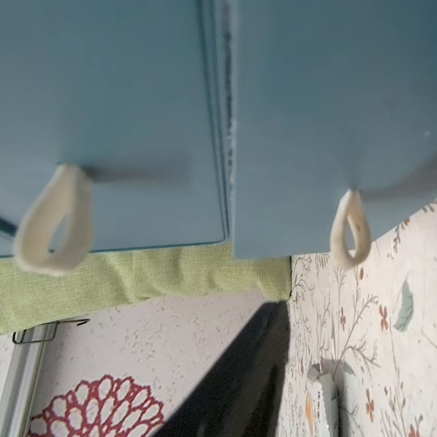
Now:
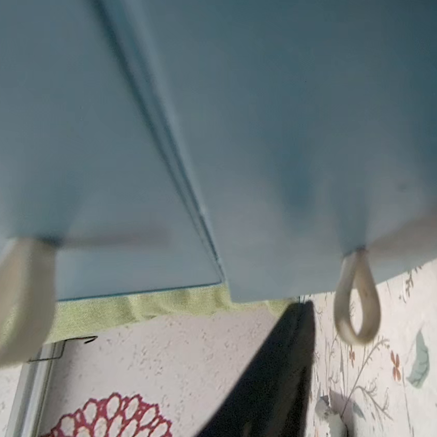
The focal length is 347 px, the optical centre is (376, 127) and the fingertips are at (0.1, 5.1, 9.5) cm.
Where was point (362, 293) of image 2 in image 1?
[356, 226]
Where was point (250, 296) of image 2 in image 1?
[256, 252]
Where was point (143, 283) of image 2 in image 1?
[158, 233]
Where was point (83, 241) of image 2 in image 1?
[113, 175]
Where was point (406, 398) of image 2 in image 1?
[392, 344]
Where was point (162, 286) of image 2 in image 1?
[173, 242]
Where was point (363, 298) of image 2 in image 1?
[357, 230]
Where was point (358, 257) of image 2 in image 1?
[353, 194]
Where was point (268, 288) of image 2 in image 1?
[272, 243]
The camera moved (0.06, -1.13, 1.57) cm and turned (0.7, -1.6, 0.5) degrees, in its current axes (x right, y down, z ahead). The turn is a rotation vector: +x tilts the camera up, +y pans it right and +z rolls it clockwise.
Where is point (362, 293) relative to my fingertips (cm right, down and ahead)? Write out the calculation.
In image 1: (356, 226)
Lens distortion: small
Without the rotation = (356, 226) rotated by (-0.7, 1.6, -0.5) degrees = (367, 231)
Disparity in y = 231 - 293 = -62 px
Pixels from centre = 231 - 127 = 104 px
Depth = (focal length * move down - pixels from centre * move ahead) / disparity = (347 * (-1.13) - 104 * 1.57) / (-62) = (-392.11 - 163.28) / (-62) = -555.39 / (-62) = 9.0 cm
Right of the camera ≈ -0.4 cm
Down from the camera ≈ 4.0 cm
Offset = (right, down, depth) - fingertips = (-0.4, 4.0, 9.0) - (0.1, 5.1, 9.5) = (-0.5, -1.1, -0.5) cm
Between the fingers? maybe
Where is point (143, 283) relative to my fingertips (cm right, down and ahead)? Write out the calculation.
In image 1: (158, 233)
Lens distortion: small
Without the rotation = (158, 233) rotated by (-0.7, 1.6, -0.5) degrees = (171, 238)
Disparity in y = 238 - 283 = -45 px
Pixels from centre = 238 - 127 = 111 px
Depth = (focal length * move down - pixels from centre * move ahead) / disparity = (347 * (-1.13) - 111 * 1.57) / (-45) = (-392.11 - 174.27) / (-45) = -566.38 / (-45) = 12.6 cm
Right of the camera ≈ -8.5 cm
Down from the camera ≈ 5.3 cm
Offset = (right, down, depth) - fingertips = (-8.5, 5.3, 12.6) - (0.1, 5.1, 9.5) = (-8.6, 0.2, 3.1) cm
Between the fingers? no
